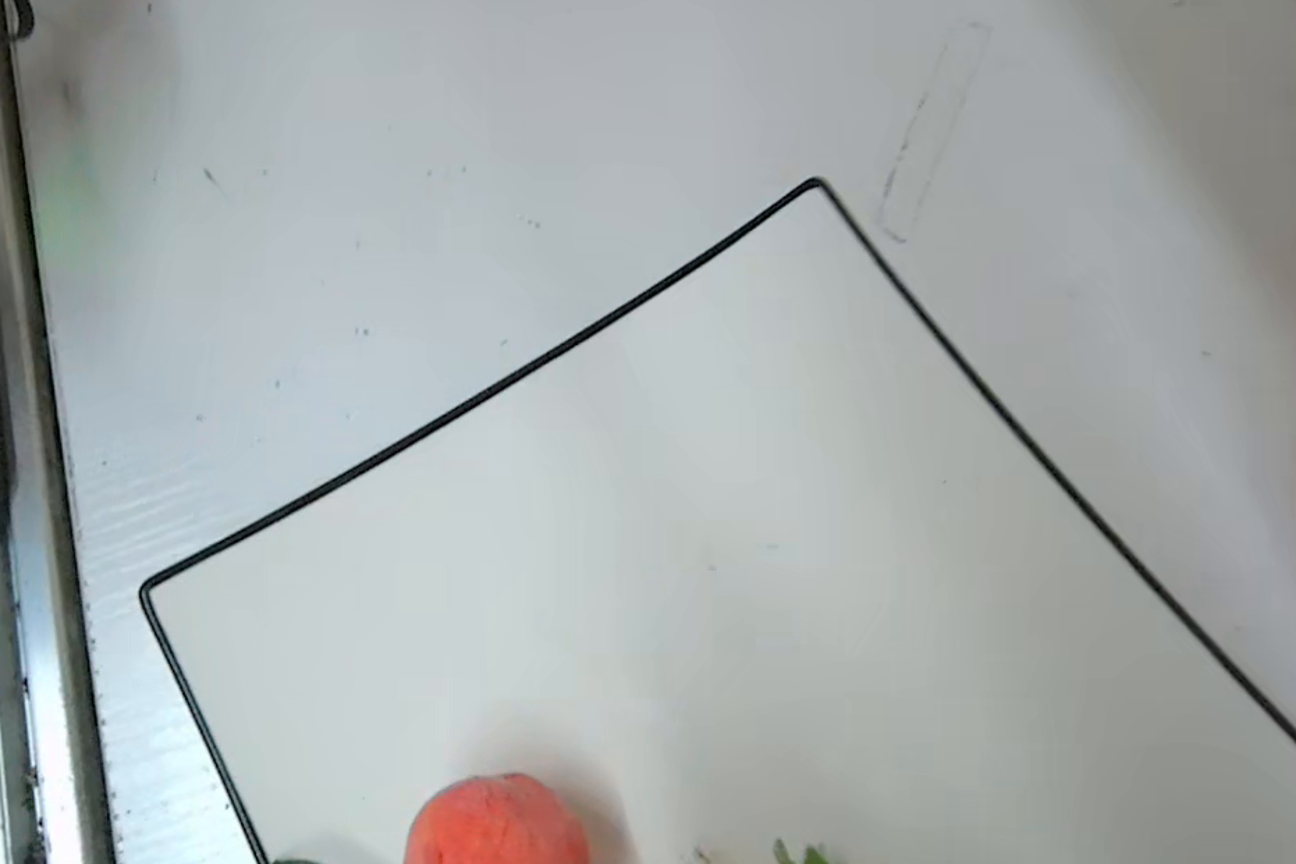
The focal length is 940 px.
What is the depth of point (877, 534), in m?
0.246
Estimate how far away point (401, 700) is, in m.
0.235
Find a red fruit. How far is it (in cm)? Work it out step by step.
Pixel: (493, 843)
Endpoints: (404, 863), (586, 841)
Apparent size = √((586 - 404)² + (863 - 841)²) = 183 px
Physical size ≈ 3.8 cm
Depth = focal length × physical size / apparent size = 940 × 3.8 / 183 = 19.5 cm
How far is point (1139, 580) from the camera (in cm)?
23.5
